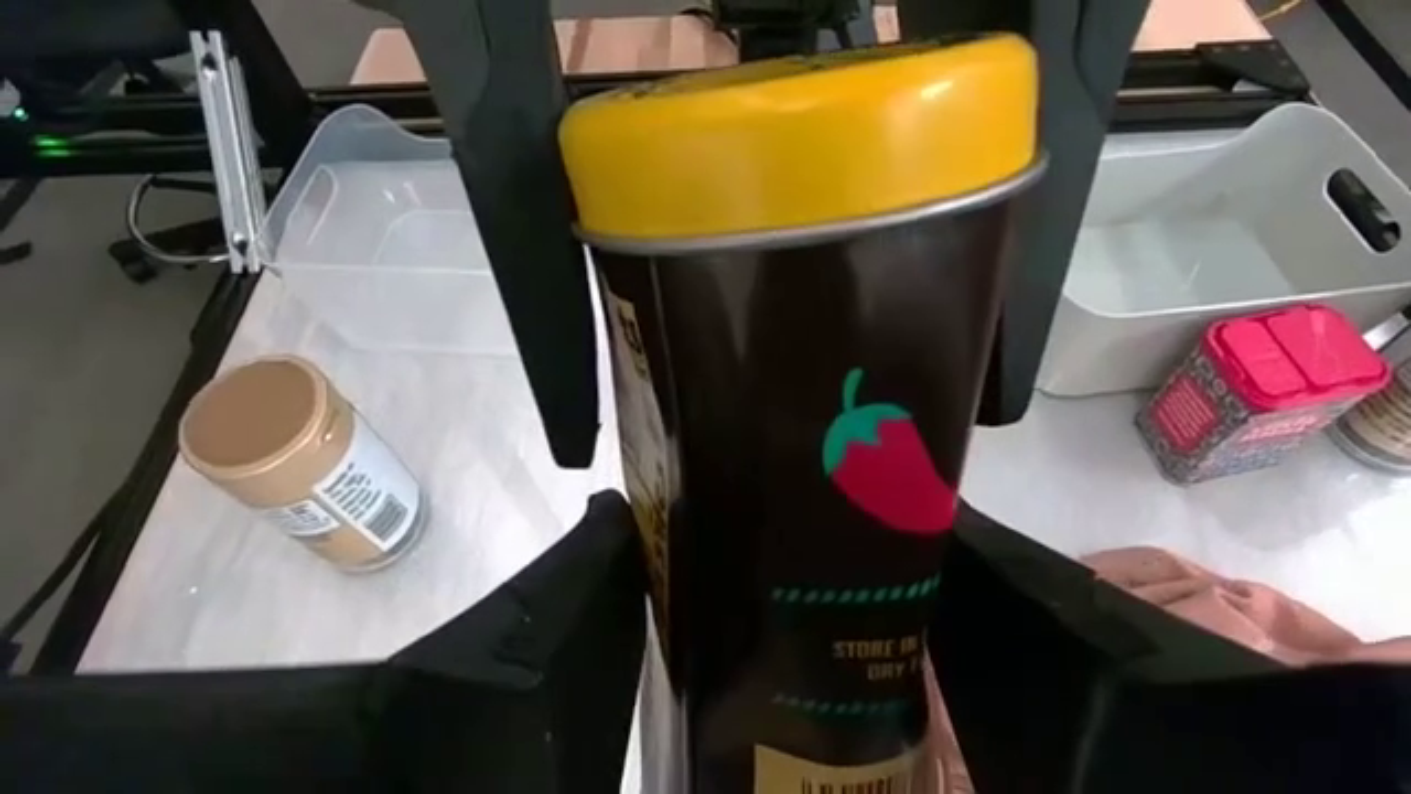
How far from the camera would you say the printed lid at 1295,360 is? I need it in meters. Round it. Number only.
0.31
What's the z-distance of the dark spice jar from the camera? I need it in meters. Round it. Number only.
0.06
Using depth, how far is the dark spice jar at 801,184 from the printed lid at 1295,360? I need it in meters. Round it. Number only.
0.36
